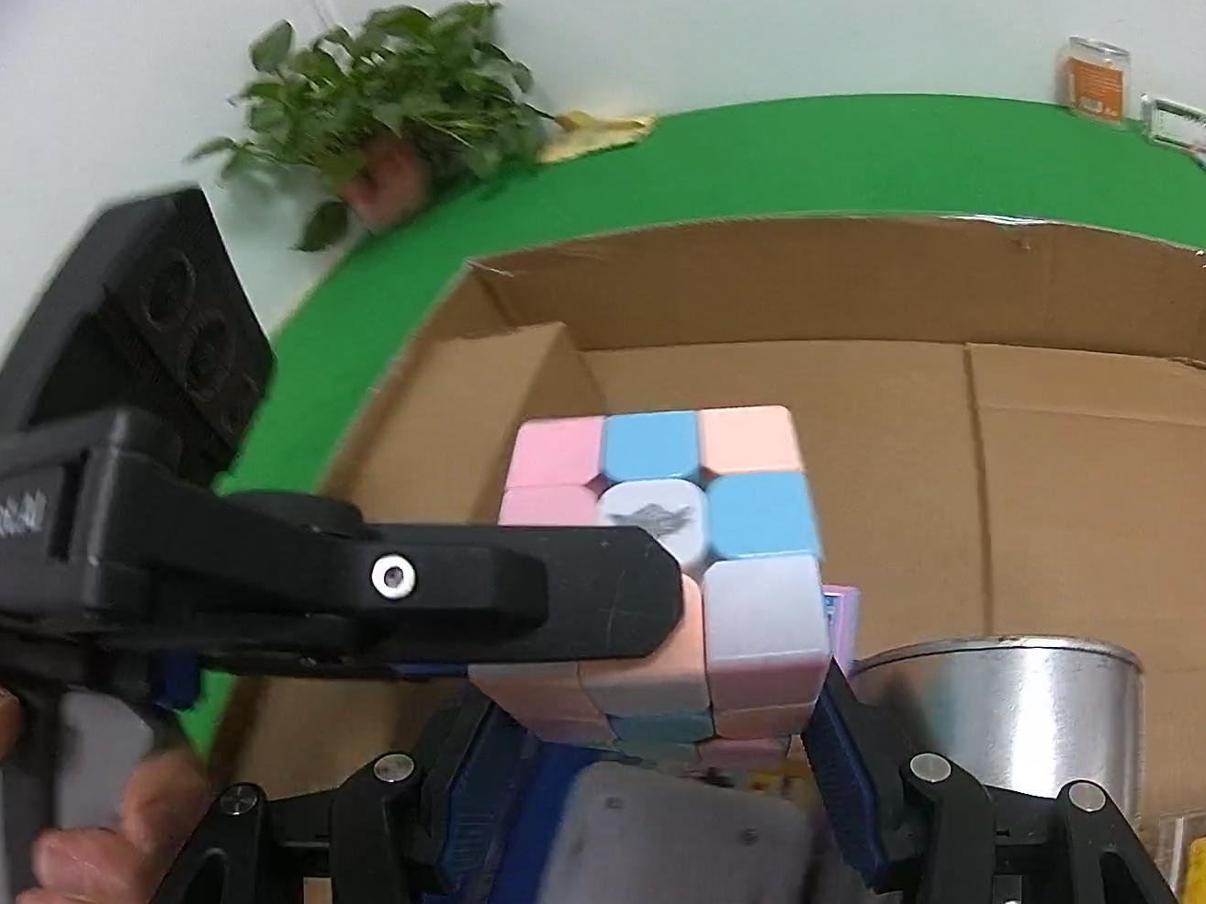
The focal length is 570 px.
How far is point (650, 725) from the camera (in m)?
0.09
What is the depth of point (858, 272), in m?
0.27
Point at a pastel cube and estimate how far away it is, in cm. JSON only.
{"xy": [739, 437], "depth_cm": 9.6}
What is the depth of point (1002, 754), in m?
0.10
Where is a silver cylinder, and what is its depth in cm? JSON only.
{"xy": [1035, 714], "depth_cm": 10.1}
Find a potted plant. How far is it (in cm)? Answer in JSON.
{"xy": [397, 109], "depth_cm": 55.9}
